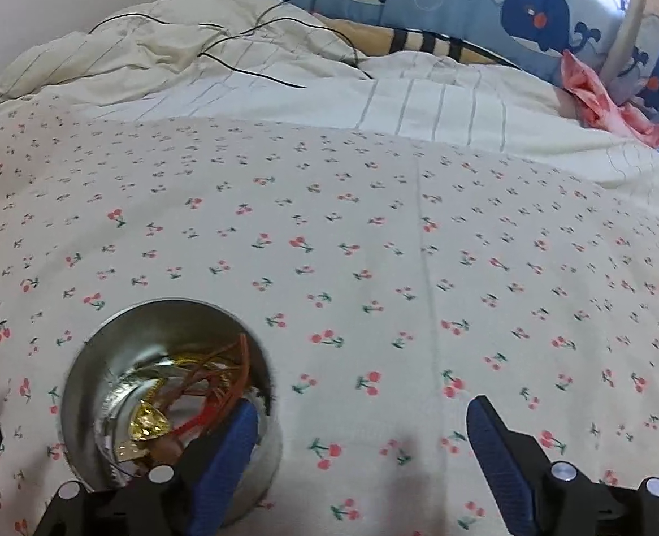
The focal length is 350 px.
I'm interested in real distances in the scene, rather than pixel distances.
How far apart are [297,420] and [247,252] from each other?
129mm

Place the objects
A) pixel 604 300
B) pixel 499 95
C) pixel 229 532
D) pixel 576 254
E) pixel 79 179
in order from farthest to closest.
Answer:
pixel 499 95, pixel 79 179, pixel 576 254, pixel 604 300, pixel 229 532

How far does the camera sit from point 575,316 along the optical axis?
0.21 meters

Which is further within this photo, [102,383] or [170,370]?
[170,370]

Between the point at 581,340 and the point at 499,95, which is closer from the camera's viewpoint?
the point at 581,340

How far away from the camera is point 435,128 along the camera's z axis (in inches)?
19.08

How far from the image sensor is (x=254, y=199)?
29.3 cm

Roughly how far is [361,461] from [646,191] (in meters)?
0.68

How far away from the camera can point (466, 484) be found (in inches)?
5.01

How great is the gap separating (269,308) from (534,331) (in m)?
0.17

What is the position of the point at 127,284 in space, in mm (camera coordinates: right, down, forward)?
(-138, 7, 209)

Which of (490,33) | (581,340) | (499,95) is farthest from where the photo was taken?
(490,33)

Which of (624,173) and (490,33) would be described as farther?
(490,33)

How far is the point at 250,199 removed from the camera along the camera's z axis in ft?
0.96

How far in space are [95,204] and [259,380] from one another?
0.25 meters

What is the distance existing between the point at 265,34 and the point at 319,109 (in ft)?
1.36

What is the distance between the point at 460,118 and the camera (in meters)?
0.49

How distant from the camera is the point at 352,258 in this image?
0.25 m

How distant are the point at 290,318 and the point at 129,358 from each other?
9.8 centimetres

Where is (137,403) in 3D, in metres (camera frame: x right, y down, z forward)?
(-0.101, 0.065, 0.149)

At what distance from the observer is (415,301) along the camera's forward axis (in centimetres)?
21.7

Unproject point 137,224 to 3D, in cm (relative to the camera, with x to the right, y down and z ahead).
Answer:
(-15.8, -4.0, 25.5)

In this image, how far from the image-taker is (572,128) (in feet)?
1.61
